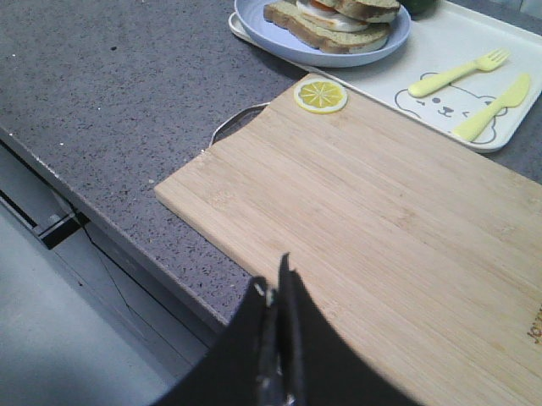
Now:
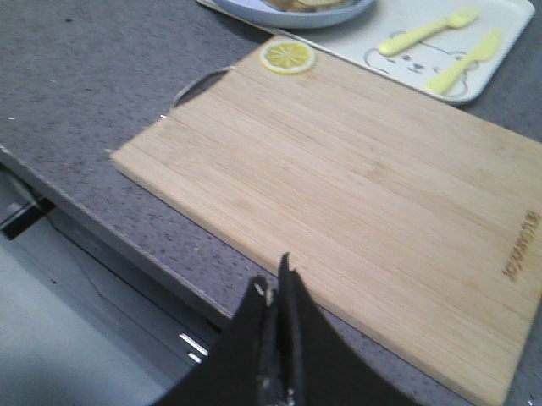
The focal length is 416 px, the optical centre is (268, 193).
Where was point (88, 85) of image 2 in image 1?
[132, 114]
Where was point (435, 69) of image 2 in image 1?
[464, 113]
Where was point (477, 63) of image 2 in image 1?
[506, 108]
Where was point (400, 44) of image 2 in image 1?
[430, 86]
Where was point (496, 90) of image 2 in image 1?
[525, 138]
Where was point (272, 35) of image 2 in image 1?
[305, 72]
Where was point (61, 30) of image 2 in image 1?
[107, 58]
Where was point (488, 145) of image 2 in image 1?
[515, 197]
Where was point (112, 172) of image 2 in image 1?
[153, 204]
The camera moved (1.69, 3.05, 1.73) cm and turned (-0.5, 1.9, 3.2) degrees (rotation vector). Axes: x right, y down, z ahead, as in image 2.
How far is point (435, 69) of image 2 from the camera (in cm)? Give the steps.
Match in image 1: (464, 113)
Lens distortion: small
Without the rotation = (464, 113) rotated by (0.5, -1.9, -3.2) degrees = (443, 100)
Parallax in y = 100 - 69 = 31 px
Pixels from centre = 100 - 193 = -93 px
Depth = (focal length * move down - pixels from centre * move ahead) / parallax = (416 * 3.05 - (-93) * 1.73) / 31 = (1268.8 - (-160.89)) / 31 = 1429.69 / 31 = 46.1 cm
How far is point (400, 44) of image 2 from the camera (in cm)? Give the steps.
Match in image 1: (430, 86)
Lens distortion: small
Without the rotation = (430, 86) rotated by (0.5, -1.9, -3.2) degrees = (408, 75)
Parallax in y = 75 - 44 = 31 px
Pixels from centre = 75 - 193 = -118 px
Depth = (focal length * move down - pixels from centre * move ahead) / parallax = (416 * 3.05 - (-118) * 1.73) / 31 = (1268.8 - (-204.14)) / 31 = 1472.94 / 31 = 47.5 cm
